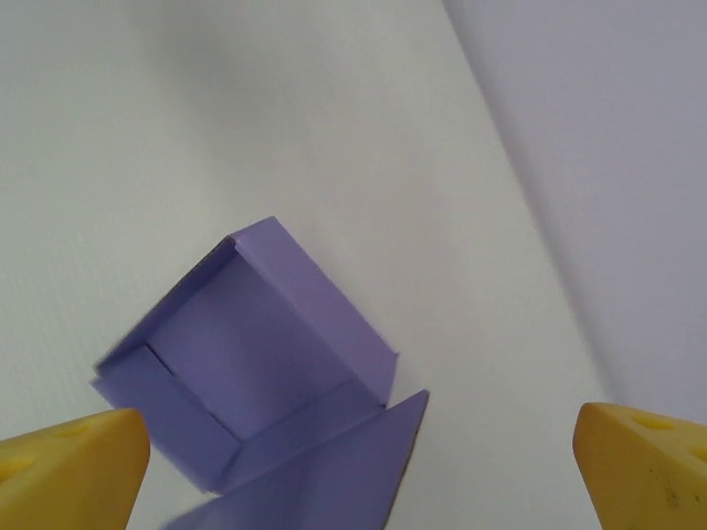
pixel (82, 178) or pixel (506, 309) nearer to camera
Pixel (82, 178).

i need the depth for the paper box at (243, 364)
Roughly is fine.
31 cm.

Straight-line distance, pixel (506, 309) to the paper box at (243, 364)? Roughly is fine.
31 cm.

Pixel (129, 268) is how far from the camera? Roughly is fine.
30 cm.

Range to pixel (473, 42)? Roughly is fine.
54 cm.

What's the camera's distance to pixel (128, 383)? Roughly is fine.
27 cm.

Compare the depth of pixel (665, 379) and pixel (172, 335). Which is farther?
Pixel (665, 379).

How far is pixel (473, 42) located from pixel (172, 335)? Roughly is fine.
49 cm.

